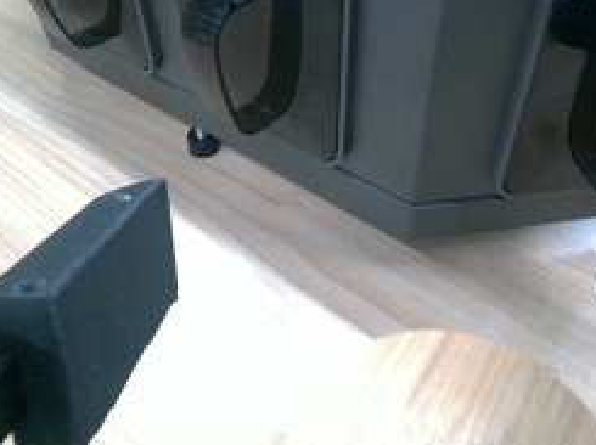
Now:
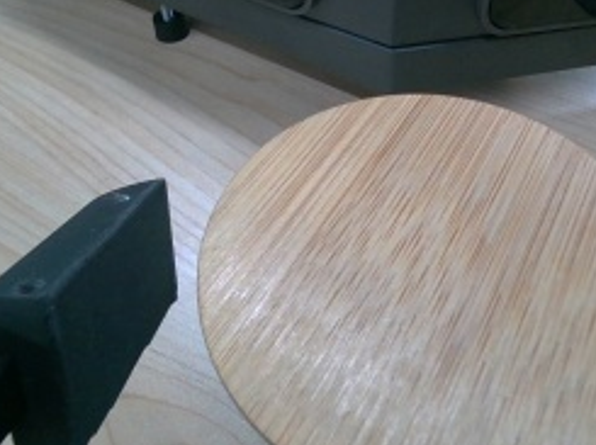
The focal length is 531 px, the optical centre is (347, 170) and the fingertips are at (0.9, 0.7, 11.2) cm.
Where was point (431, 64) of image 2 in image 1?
[447, 219]
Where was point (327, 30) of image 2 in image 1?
[354, 181]
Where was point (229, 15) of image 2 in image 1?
[262, 150]
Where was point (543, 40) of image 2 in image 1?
[551, 198]
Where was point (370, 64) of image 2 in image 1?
[392, 215]
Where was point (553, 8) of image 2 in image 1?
[561, 179]
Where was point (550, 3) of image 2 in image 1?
[559, 175]
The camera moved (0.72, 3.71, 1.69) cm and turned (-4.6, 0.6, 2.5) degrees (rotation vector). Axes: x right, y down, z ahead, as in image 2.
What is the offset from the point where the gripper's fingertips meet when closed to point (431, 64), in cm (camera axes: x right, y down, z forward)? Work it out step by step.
Match in image 1: (447, 219)
Lens distortion: small
Without the rotation = (447, 219) rotated by (4.6, -0.6, -2.5) degrees = (442, 172)
Parallax in y = 172 − 64 = 108 px
Pixels from centre = 172 − 170 = 2 px
Depth = (focal length × move down − pixels from centre × move ahead) ÷ parallax = (531 × 3.71 − 2 × 1.69) ÷ 108 = (1970.01 − 3.38) ÷ 108 = 1966.63 ÷ 108 = 18.2 cm
Right of the camera = (x − centre x) × depth ÷ focal length = (431 − 347) × 18.2 ÷ 531 = 2.9 cm
Down from the camera = (y − centre y) × depth ÷ focal length = (64 − 170) × 18.2 ÷ 531 = -3.6 cm
Offset = (right, down, depth) − fingertips = (2.9, -3.6, 18.2) − (0.9, 0.7, 11.2) = (2.0, -4.3, 7.0) cm
Between the fingers? no
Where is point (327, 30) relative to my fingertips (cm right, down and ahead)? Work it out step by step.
Match in image 1: (354, 181)
Lens distortion: small
Without the rotation = (354, 181) rotated by (4.6, -0.6, -2.5) degrees = (348, 138)
Parallax in y = 138 − 30 = 108 px
Pixels from centre = 138 − 170 = -32 px
Depth = (focal length × move down − pixels from centre × move ahead) ÷ parallax = (531 × 3.71 − (-32) × 1.69) ÷ 108 = (1970.01 − (-54.08)) ÷ 108 = 2024.09 ÷ 108 = 18.7 cm
Right of the camera = (x − centre x) × depth ÷ focal length = (327 − 347) × 18.7 ÷ 531 = -0.7 cm
Down from the camera = (y − centre y) × depth ÷ focal length = (30 − 170) × 18.7 ÷ 531 = -4.9 cm
Offset = (right, down, depth) − fingertips = (-0.7, -4.9, 18.7) − (0.9, 0.7, 11.2) = (-1.6, -5.6, 7.5) cm
Between the fingers? no
